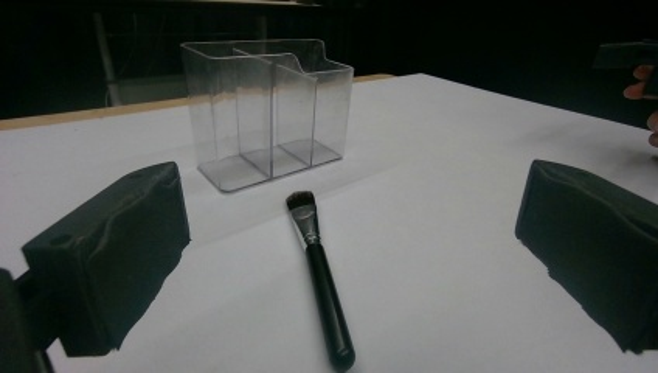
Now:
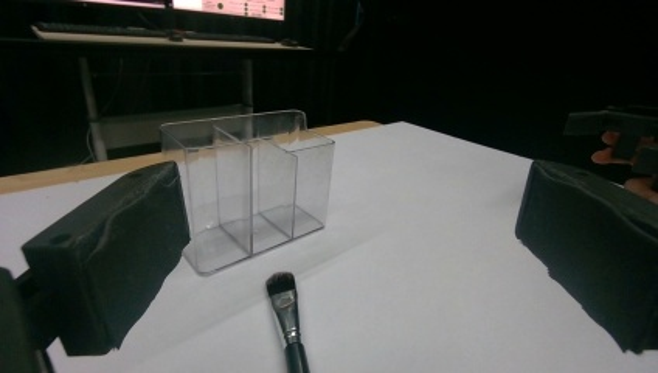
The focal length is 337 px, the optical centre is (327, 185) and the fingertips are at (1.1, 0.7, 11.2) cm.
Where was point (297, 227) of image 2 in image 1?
[315, 157]
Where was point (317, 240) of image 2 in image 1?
[335, 168]
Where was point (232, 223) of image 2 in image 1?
[252, 152]
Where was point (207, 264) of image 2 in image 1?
[228, 184]
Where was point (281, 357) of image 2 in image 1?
[302, 257]
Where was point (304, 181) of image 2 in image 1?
[323, 118]
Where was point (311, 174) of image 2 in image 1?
[329, 108]
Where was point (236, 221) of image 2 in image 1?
[256, 151]
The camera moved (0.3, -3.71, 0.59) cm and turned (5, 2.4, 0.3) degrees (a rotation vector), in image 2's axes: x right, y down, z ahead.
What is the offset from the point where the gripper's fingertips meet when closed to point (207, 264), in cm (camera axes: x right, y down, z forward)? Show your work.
In image 1: (228, 184)
Lens distortion: small
Corrected for the turn = (228, 184) rotated by (-5, -2.4, -0.3) degrees = (212, 214)
Parallax in y = 214 - 264 = -50 px
Pixels from centre = 214 - 185 = 29 px
Depth = (focal length * move down - pixels from centre * move ahead) / parallax = (337 * (-3.71) - 29 * 0.59) / (-50) = (-1250.27 - 17.11) / (-50) = -1267.38 / (-50) = 25.3 cm
Right of the camera = (x - centre x) * depth / focal length = (207 - 327) * 25.3 / 337 = -9.0 cm
Down from the camera = (y - centre y) * depth / focal length = (264 - 185) * 25.3 / 337 = 5.9 cm
From the fingertips = (right, down, depth) - fingertips = (-9.0, 5.9, 25.3) - (1.1, 0.7, 11.2) = (-10.1, 5.2, 14.1) cm
Between the fingers? no
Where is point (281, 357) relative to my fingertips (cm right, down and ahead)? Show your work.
In image 1: (302, 257)
Lens distortion: small
Corrected for the turn = (302, 257) rotated by (-5, -2.4, -0.3) degrees = (287, 289)
Parallax in y = 289 - 357 = -68 px
Pixels from centre = 289 - 185 = 104 px
Depth = (focal length * move down - pixels from centre * move ahead) / parallax = (337 * (-3.71) - 104 * 0.59) / (-68) = (-1250.27 - 61.36) / (-68) = -1311.63 / (-68) = 19.3 cm
Right of the camera = (x - centre x) * depth / focal length = (281 - 327) * 19.3 / 337 = -2.6 cm
Down from the camera = (y - centre y) * depth / focal length = (357 - 185) * 19.3 / 337 = 9.9 cm
From the fingertips = (right, down, depth) - fingertips = (-2.6, 9.9, 19.3) - (1.1, 0.7, 11.2) = (-3.7, 9.2, 8.1) cm
Between the fingers? no
